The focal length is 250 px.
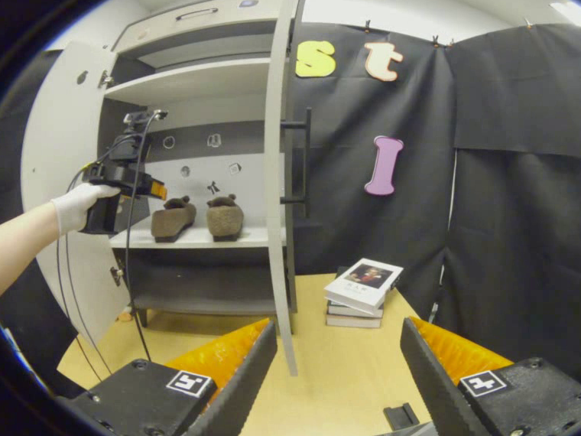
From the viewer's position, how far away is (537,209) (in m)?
0.494

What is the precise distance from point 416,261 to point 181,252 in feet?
3.436

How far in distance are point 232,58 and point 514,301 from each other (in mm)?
1409

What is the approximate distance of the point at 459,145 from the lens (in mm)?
845

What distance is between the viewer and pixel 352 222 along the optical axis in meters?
1.047

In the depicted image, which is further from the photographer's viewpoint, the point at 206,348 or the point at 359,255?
the point at 359,255

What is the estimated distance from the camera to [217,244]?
54.1cm

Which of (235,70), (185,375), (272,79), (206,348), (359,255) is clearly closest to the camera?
(185,375)

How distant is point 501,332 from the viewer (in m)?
0.599

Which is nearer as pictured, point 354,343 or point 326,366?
point 326,366

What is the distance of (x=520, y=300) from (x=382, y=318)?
0.570m

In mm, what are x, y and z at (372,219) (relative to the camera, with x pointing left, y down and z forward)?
(-363, 8, 1035)

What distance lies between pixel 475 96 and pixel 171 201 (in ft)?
3.933

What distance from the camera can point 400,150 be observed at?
947 millimetres

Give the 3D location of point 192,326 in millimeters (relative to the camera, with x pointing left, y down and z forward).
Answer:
(329, 377, 659)

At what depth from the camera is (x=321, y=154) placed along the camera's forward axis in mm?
980

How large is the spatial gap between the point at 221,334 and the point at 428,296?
1.080 m

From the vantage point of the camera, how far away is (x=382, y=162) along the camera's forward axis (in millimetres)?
964

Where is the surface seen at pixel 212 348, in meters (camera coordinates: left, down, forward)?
(0.044, 0.075, 0.105)

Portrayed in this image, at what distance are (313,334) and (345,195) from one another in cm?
65.1

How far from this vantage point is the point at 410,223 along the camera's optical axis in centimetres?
101.6

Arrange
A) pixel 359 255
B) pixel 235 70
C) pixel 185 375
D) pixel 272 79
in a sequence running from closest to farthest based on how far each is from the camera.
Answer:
pixel 185 375, pixel 272 79, pixel 235 70, pixel 359 255

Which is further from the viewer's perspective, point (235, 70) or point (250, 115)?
point (250, 115)
